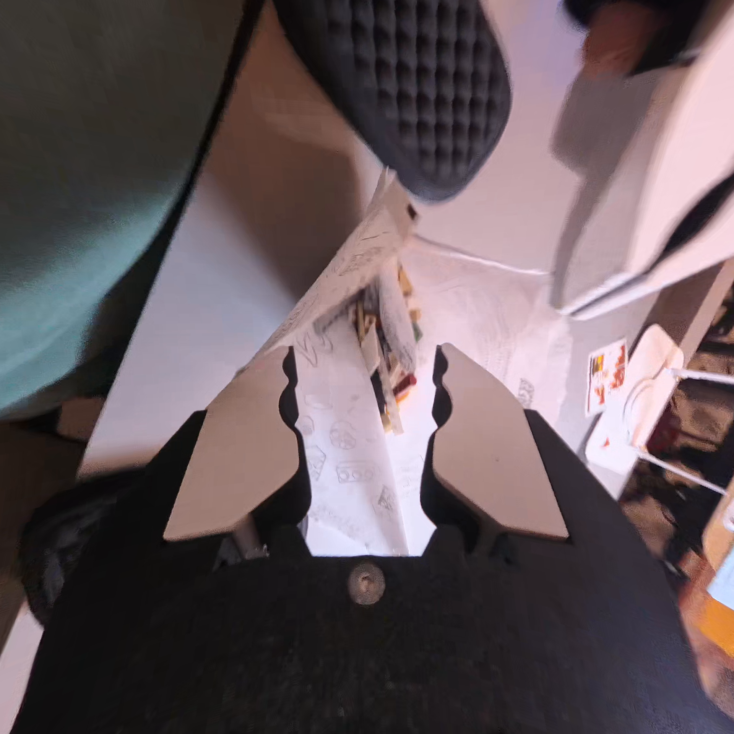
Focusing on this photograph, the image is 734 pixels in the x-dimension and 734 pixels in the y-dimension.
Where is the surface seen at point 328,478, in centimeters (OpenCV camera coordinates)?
(-3.2, 9.5, 26.3)

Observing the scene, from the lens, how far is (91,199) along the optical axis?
135mm

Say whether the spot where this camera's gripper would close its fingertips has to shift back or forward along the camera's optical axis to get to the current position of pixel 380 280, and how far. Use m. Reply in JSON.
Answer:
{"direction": "forward", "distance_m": 0.057}

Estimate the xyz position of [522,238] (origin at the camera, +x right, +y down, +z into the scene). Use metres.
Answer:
(0.159, -0.131, 0.315)

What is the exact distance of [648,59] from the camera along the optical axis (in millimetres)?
64

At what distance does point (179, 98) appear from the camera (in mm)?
160

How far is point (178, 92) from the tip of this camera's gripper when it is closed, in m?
0.17

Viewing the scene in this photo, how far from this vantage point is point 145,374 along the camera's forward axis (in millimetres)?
208

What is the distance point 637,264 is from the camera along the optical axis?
0.257ft

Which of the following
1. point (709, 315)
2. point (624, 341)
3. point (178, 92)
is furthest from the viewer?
point (709, 315)

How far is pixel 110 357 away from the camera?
209 mm

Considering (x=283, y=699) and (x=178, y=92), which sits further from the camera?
(x=178, y=92)

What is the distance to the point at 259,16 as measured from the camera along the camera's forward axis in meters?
0.18

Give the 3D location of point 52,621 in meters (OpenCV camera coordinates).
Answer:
(-0.050, 0.040, 0.049)

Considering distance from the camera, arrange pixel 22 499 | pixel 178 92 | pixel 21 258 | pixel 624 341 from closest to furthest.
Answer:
pixel 21 258 → pixel 178 92 → pixel 22 499 → pixel 624 341

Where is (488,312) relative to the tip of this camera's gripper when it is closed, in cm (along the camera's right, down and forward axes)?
(12.4, -4.7, 16.9)

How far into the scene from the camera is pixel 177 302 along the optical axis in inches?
8.07

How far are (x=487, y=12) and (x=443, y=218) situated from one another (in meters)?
0.15

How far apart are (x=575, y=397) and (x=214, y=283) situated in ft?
1.50

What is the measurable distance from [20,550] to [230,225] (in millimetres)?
243

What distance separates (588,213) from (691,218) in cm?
2.6

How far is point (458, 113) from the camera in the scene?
9.10 inches

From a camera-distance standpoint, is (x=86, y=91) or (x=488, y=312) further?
(x=488, y=312)

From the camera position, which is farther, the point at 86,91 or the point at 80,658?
the point at 86,91

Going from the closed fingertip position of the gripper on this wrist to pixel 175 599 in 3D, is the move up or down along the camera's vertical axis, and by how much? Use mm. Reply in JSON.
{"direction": "down", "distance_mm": 44}

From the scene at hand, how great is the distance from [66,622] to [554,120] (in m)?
0.43

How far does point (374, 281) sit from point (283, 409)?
131mm
